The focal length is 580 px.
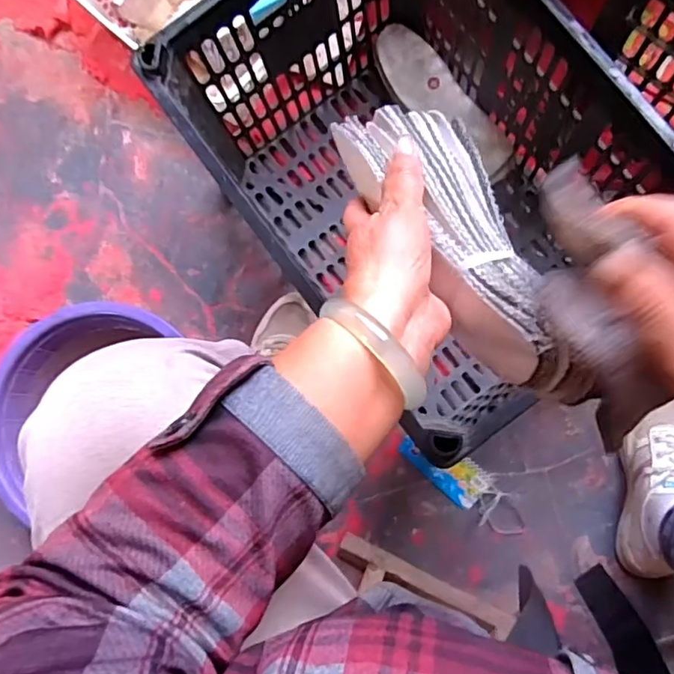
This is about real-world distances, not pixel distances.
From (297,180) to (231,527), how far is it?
2.081 feet

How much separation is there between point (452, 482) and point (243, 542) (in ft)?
1.740

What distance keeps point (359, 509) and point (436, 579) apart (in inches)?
5.25

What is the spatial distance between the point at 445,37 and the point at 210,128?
1.048 feet

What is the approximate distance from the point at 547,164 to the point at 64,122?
693 millimetres

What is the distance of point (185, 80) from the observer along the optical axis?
2.010 ft

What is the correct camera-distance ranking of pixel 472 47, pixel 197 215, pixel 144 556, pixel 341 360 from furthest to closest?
pixel 197 215
pixel 472 47
pixel 341 360
pixel 144 556

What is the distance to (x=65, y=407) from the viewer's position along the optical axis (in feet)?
1.063

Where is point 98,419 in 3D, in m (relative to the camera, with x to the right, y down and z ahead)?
(-0.128, 0.045, 0.315)

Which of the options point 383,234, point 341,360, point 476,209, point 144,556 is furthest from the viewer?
point 476,209

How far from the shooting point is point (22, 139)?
34.98 inches

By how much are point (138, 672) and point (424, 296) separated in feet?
0.707

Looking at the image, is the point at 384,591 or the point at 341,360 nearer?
the point at 341,360

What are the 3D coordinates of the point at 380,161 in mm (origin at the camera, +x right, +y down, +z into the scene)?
(29, -110, 370)

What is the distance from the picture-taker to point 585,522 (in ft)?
2.357

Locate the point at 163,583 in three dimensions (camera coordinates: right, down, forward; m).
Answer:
(-0.076, 0.109, 0.251)

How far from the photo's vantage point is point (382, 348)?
0.289m

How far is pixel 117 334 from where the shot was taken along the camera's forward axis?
2.606ft

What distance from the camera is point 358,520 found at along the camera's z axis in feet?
2.524

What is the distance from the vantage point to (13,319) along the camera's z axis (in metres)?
0.852

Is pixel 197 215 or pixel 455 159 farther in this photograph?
pixel 197 215

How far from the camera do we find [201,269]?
826 millimetres
